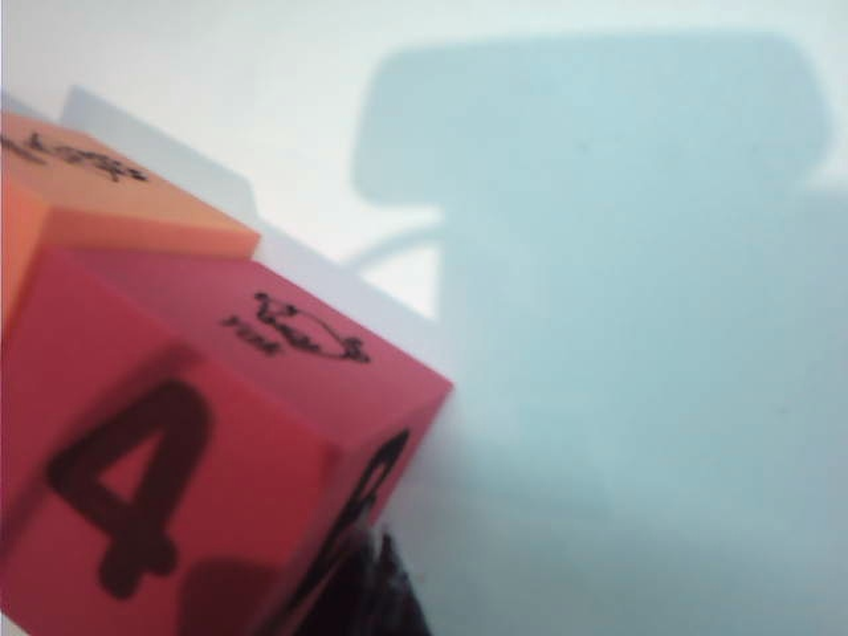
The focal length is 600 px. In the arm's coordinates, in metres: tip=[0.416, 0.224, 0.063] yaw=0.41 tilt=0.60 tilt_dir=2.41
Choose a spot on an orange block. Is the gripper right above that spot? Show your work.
Orange block: at (74, 192)
Where the gripper would land: (423, 501)
Error right in the picture ≈ -0.039 m
Error up in the picture ≈ 0.054 m
Picture right, in the arm's axes = (cos(yaw), sin(yaw)) = (cos(0.41), sin(0.41)) = (0.917, 0.399)
Picture up, in the arm's axes = (-sin(yaw), cos(yaw)) = (-0.399, 0.917)
Move = error right * picture right + error up * picture up = -0.039 * (0.917, 0.399) + 0.054 * (-0.399, 0.917) = (-0.057, 0.034) m
New position = tip + move = (0.416, 0.224) + (-0.057, 0.034) = (0.359, 0.258) m
Length of the move = sqrt((-0.057)^2 + 0.034^2) = 0.066 m
Lined up (within 0.02 m)? 0.066 >= 0.02, so no
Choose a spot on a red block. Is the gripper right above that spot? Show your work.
Red block: at (207, 427)
Where the gripper would land: (423, 501)
Error right in the picture ≈ -0.012 m
Error up in the picture ≈ 0.024 m
Picture right, in the arm's axes = (cos(yaw), sin(yaw)) = (cos(0.41), sin(0.41)) = (0.917, 0.399)
Picture up, in the arm's axes = (-sin(yaw), cos(yaw)) = (-0.399, 0.917)
Move = error right * picture right + error up * picture up = -0.012 * (0.917, 0.399) + 0.024 * (-0.399, 0.917) = (-0.021, 0.017) m
New position = tip + move = (0.416, 0.224) + (-0.021, 0.017) = (0.395, 0.241) m
Length of the move = sqrt((-0.021)^2 + 0.017^2) = 0.027 m
Lined up (within 0.02 m)? 0.027 >= 0.02, so no
